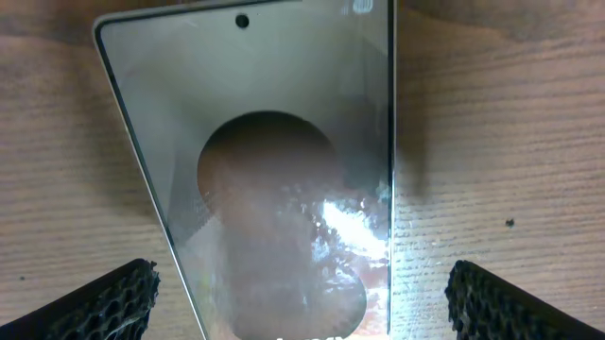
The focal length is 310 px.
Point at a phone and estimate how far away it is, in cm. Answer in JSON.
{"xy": [252, 80], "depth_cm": 8.2}
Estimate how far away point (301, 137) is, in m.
0.090
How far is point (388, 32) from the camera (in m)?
0.081
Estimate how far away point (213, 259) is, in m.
0.107
